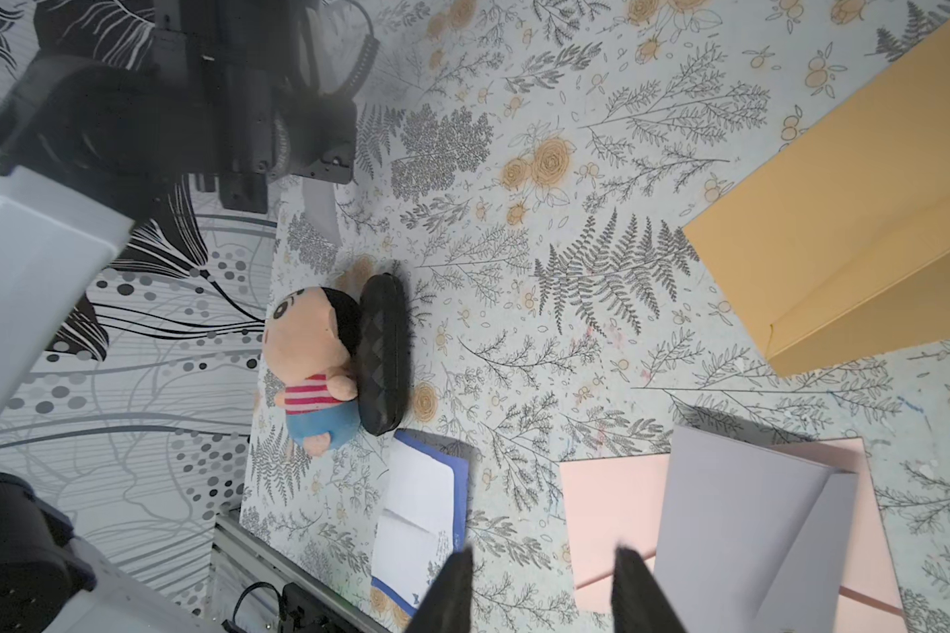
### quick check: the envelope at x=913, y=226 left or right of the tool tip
right

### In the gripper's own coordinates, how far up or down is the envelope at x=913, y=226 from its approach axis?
up 11 mm

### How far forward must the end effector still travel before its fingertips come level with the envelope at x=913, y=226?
~209 mm

